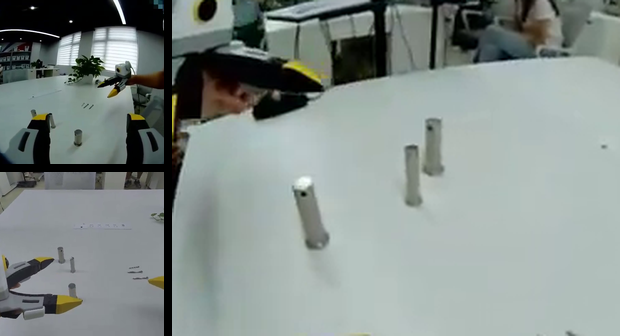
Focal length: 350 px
[request] between point [278, 146] and point [437, 258] which is further from camera
[reply] Point [278, 146]
[request] camera-to-point [212, 126] minus camera-to-point [209, 184]?
[reply] 191 mm
[request] Now determine: point [370, 84] or point [494, 207], which is farther from the camera?
[reply] Point [370, 84]
[request] Give an estimate of the distance between point [278, 146] and point [209, 184].
[reply] 124 mm
